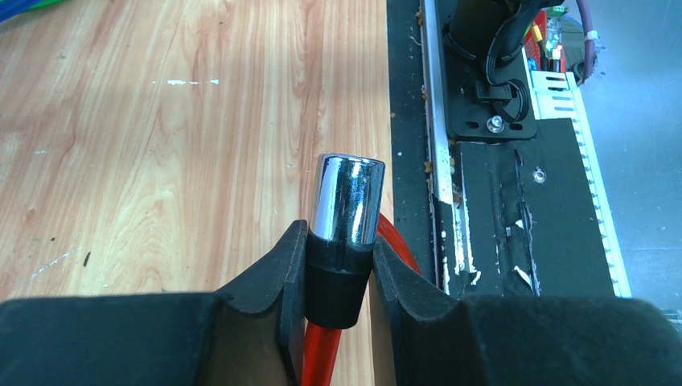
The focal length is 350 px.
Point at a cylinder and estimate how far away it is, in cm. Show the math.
Location: (349, 177)
Opposite edges: (328, 327), (353, 156)
Apparent size = √((353 − 328)² + (327 − 156)²) = 173 px
Actual size ≈ 5.8 cm
Depth = focal length × actual size / apparent size = 350 × 5.8 / 173 = 11.7 cm
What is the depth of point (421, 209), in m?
0.274
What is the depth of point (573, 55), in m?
0.314
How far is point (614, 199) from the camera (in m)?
0.259
